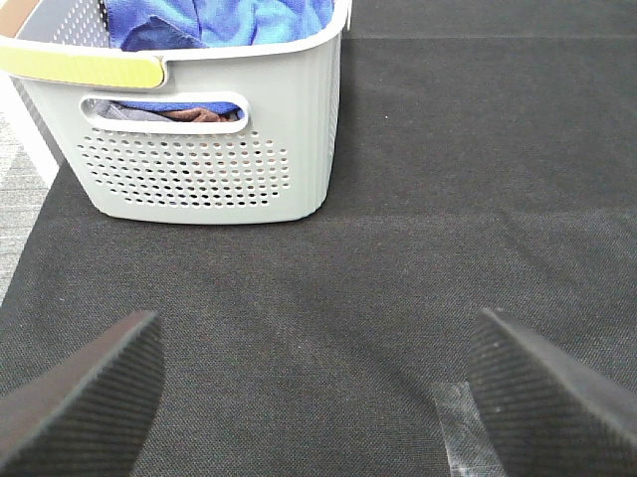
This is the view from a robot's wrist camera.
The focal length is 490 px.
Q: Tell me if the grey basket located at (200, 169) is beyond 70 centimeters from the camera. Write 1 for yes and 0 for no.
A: 0
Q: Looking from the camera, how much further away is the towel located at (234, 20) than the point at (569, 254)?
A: around 13.3 centimeters
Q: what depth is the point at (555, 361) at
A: around 9.2 centimeters
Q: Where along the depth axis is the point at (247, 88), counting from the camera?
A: around 34.2 centimeters
